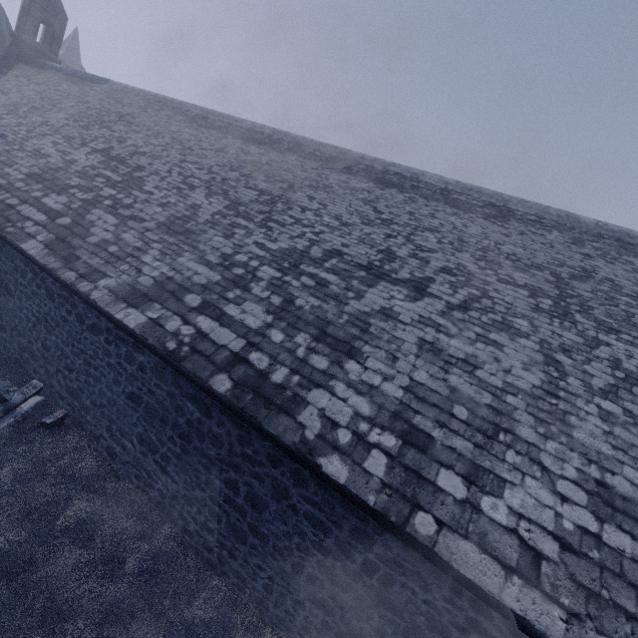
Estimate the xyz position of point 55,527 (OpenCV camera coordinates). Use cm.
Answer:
(-371, 294, 448)

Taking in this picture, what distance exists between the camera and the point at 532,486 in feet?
12.9

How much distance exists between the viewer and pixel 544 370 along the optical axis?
5070mm

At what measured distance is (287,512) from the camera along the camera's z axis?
4.39 m

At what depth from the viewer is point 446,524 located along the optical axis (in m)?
3.64

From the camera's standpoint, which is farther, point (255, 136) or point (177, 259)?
point (255, 136)

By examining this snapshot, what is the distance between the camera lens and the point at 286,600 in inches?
172

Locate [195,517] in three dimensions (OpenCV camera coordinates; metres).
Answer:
(-1.94, 3.13, 5.02)

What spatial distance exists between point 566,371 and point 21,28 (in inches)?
1182

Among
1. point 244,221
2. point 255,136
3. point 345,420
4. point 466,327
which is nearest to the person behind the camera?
point 345,420

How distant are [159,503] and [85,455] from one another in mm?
1707

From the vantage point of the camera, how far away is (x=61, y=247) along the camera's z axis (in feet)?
22.4

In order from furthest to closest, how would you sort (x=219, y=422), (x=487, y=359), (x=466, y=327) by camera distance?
(x=466, y=327) → (x=487, y=359) → (x=219, y=422)

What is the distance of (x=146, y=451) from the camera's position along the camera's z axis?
5.48 m

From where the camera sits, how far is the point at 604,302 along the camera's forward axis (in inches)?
247

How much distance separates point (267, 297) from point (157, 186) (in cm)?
568

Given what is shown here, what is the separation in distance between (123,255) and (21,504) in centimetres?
456

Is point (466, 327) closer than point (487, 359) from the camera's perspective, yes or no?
No

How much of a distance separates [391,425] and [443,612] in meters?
2.05

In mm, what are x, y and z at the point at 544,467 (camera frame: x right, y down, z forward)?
(2898, 1900, 4094)

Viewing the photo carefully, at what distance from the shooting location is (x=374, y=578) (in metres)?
3.90

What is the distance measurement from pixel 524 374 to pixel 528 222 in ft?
17.6

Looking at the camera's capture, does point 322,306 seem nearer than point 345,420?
No
